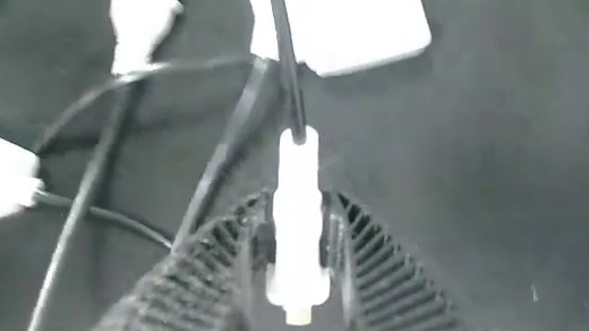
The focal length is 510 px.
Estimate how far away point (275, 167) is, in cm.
22.1
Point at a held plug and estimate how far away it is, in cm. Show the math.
Location: (297, 169)
Edges: (298, 144), (298, 324)
Size in the image = 324 − 144 = 180 px
True size ≈ 4.4 cm
Depth = focal length × true size ÷ size in the image = 510 × 4.4 ÷ 180 = 12.5 cm
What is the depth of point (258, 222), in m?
0.112
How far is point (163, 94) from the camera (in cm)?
22.3
